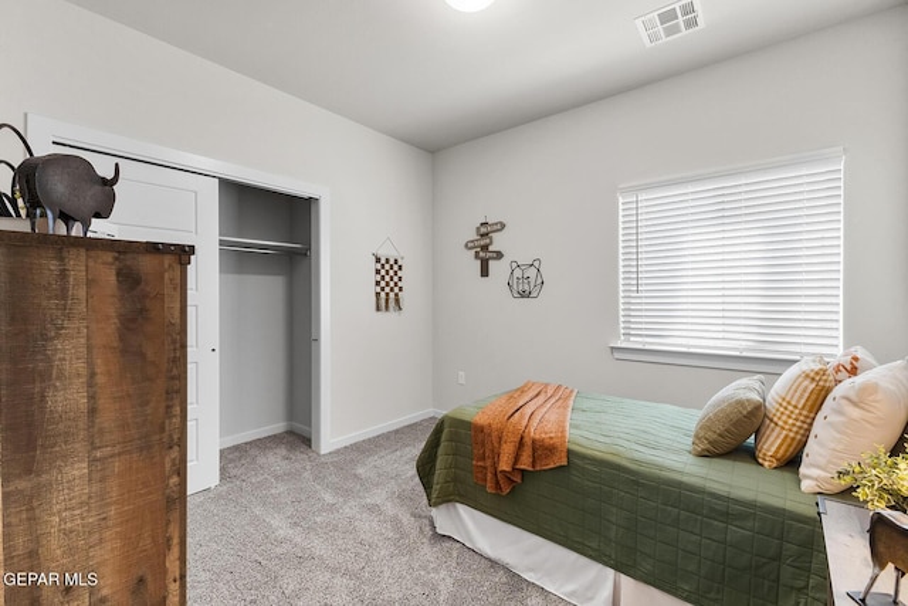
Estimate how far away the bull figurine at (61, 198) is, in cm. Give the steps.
Opposite edges: (16, 181), (119, 181)
Real size ≈ 26.0 cm
Size in pixels = 119 - 16 = 103 px
Focal length ≈ 420 px
Depth = focal length · real size / size in pixels = 420 · 26.0 / 103 = 106.0 cm
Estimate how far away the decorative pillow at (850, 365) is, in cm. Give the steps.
Opposite edges: (831, 375), (873, 355)
Real size ≈ 17.9 cm
Size in pixels = √((873 - 831)² + (375 - 355)²) = 47 px
Depth = focal length · real size / size in pixels = 420 · 17.9 / 47 = 160.0 cm
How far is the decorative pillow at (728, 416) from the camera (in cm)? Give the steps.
Opposite edges: (691, 452), (765, 386)
Real size ≈ 39.2 cm
Size in pixels = √((765 - 691)² + (452 - 386)²) = 99 px
Depth = focal length · real size / size in pixels = 420 · 39.2 / 99 = 166.3 cm
